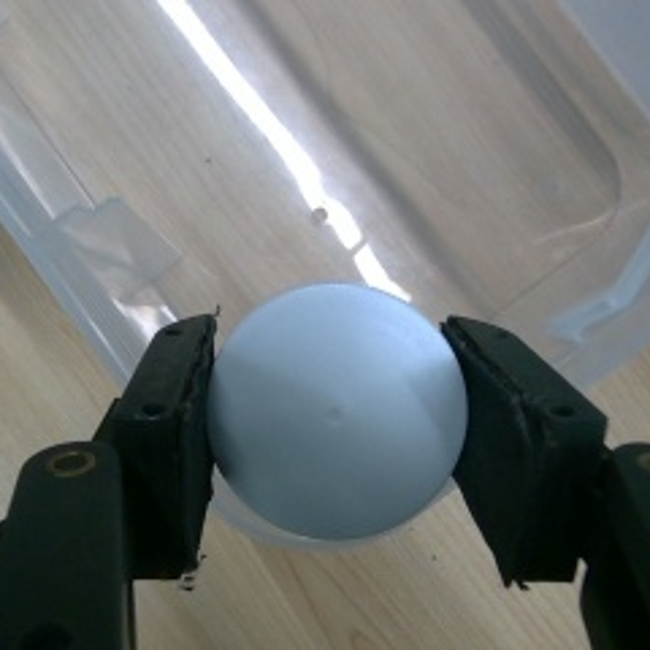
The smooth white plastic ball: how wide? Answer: 37 mm
